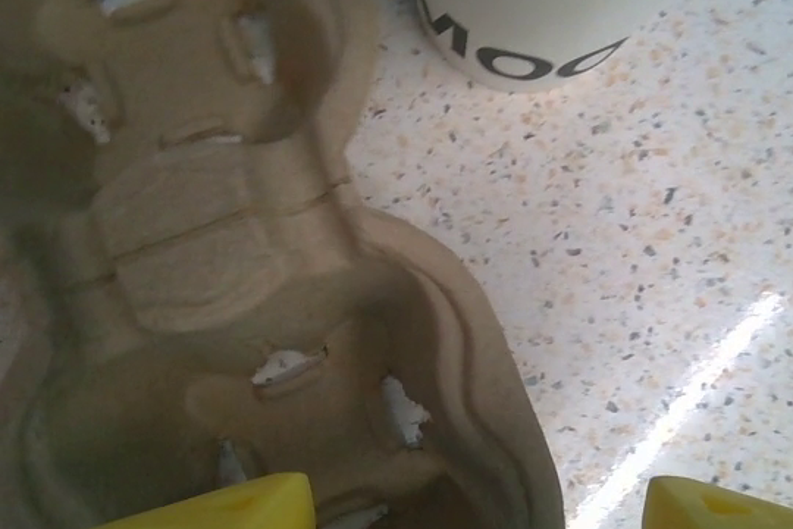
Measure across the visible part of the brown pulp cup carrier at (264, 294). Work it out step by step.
Real size ≈ 9.2 cm
Edge pixels: (19, 294), (483, 294)
Size in pixels = 483 - 19 = 464 px
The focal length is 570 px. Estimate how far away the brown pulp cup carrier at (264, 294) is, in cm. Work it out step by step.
Distance = focal length * real size / size in pixels = 570 * 9.2 / 464 = 11.3 cm
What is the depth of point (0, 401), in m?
0.108
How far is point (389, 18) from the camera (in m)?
0.164
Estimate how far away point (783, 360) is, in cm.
16.9
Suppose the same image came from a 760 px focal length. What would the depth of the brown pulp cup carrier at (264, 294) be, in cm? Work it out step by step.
Distance = focal length * real size / size in pixels = 760 * 9.2 / 464 = 15.1 cm
